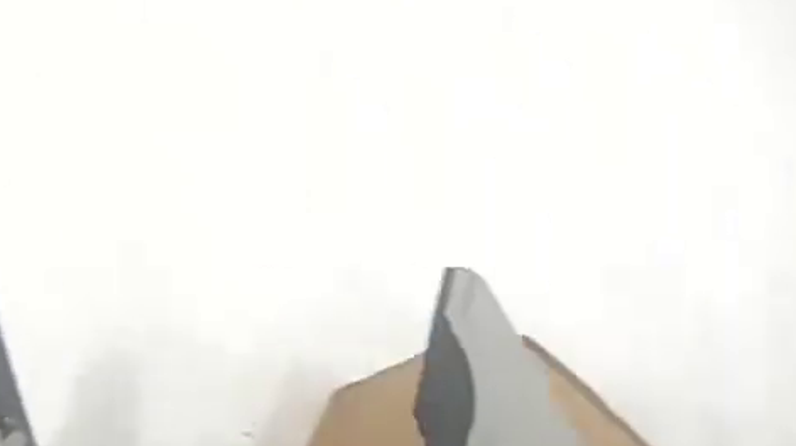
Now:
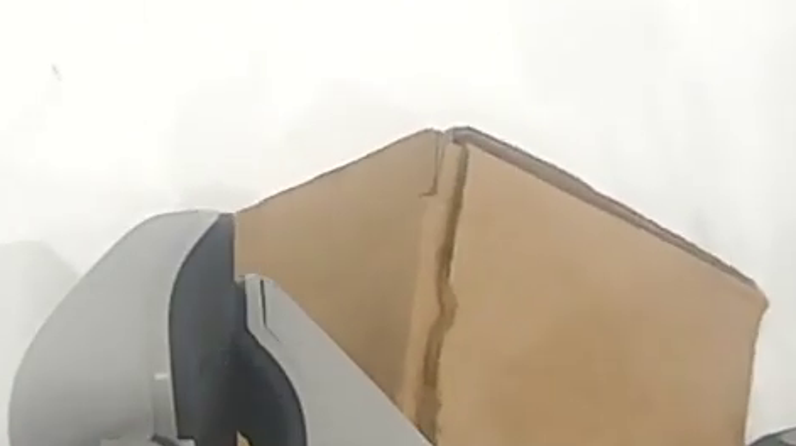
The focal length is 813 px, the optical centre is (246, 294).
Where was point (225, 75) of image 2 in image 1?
[332, 294]
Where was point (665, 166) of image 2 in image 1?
[651, 392]
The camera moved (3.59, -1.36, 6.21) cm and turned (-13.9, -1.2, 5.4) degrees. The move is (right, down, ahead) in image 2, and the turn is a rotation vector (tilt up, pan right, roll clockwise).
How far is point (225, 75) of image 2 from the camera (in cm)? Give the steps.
Same point in image 1: (332, 294)
Lens distortion: small
Without the rotation = (332, 294) rotated by (13.9, 1.2, -5.4) degrees = (342, 83)
Parallax in x = 342 - 225 = 117 px
Pixels from centre = 342 - 246 = 96 px
Depth = (focal length · move right - pixels from centre · move ahead) / parallax = (813 · 3.59 - 96 · 6.21) / 117 = (2918.67 - 596.16) / 117 = 2322.51 / 117 = 19.9 cm
